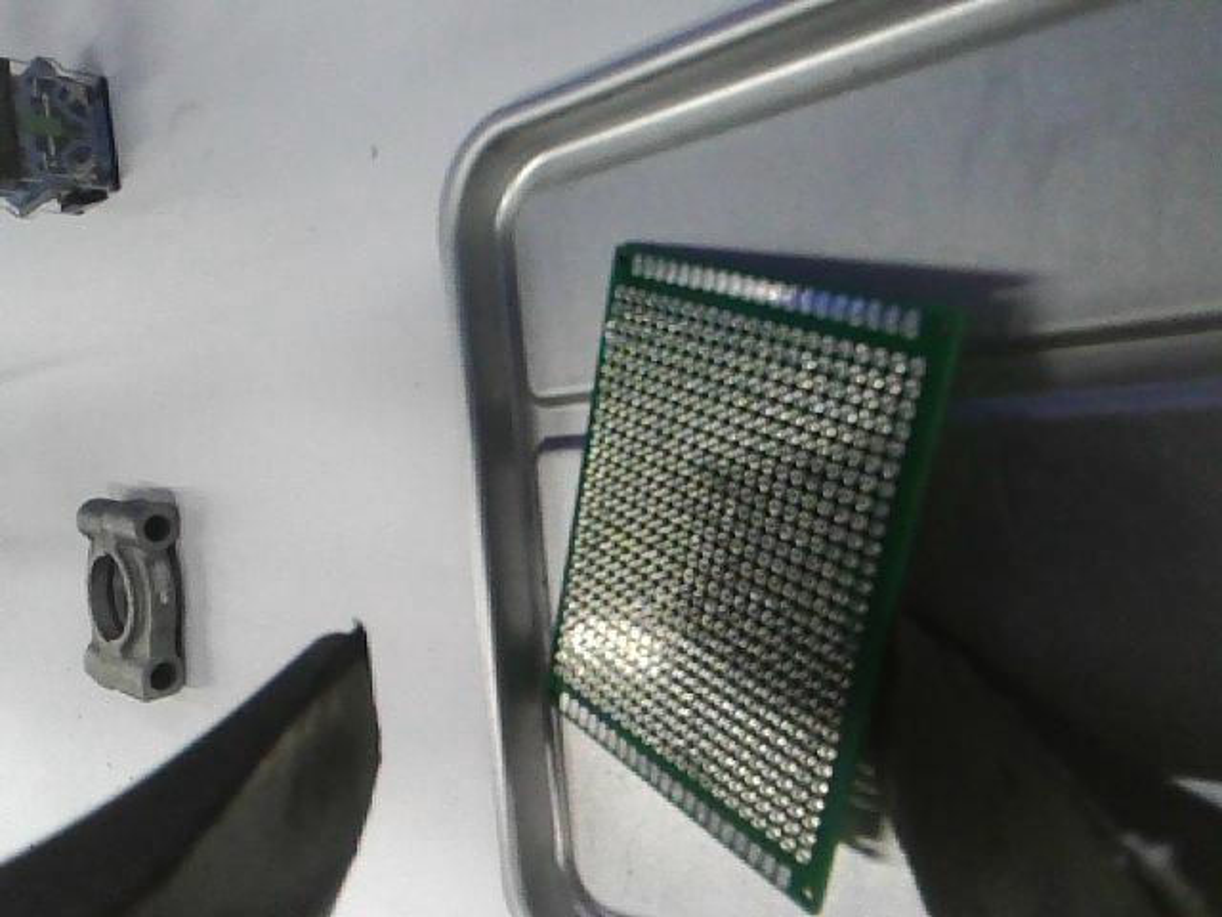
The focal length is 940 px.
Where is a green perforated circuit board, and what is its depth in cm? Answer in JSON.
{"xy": [766, 415], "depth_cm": 12.8}
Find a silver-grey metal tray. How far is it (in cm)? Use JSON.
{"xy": [1020, 144], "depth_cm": 11.3}
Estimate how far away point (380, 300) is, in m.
0.20
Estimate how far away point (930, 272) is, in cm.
12.0
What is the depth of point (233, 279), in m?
0.23
